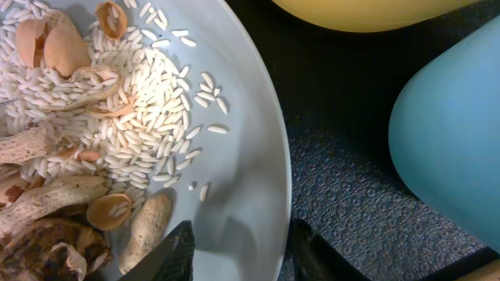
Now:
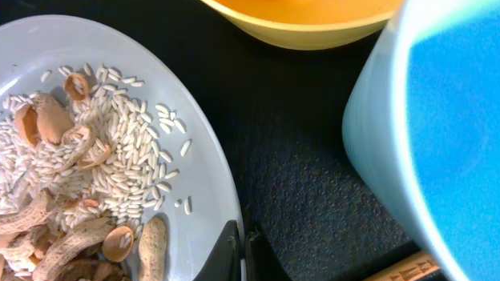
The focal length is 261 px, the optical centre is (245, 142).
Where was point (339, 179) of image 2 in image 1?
[377, 189]
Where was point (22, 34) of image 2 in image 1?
out of view
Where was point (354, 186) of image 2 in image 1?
[394, 197]
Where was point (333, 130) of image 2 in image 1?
[373, 131]
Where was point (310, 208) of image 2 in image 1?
[341, 222]
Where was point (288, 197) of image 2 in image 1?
[316, 208]
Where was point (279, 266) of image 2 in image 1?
on the gripper
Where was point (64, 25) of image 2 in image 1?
out of view
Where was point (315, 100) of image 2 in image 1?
[353, 93]
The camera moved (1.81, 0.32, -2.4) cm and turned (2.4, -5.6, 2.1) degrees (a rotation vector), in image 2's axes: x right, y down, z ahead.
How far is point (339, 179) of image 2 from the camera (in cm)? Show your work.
In image 1: (377, 189)
Lens distortion: small
Corrected for the turn = (377, 189) rotated by (-2.4, 5.6, -2.1) degrees = (414, 198)
Shift in x = 414 − 339 = 75 px
Pixels from centre = 414 − 245 = 169 px
Depth = (focal length × move right − pixels from centre × move ahead) / shift = (261 × 1.81 − 169 × (-2.4)) / 75 = (472.41 − (-405.6)) / 75 = 878.01 / 75 = 11.7 cm
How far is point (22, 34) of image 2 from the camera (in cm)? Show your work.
In image 1: out of view, so can't triangulate
Estimated depth ≈ 13.2 cm
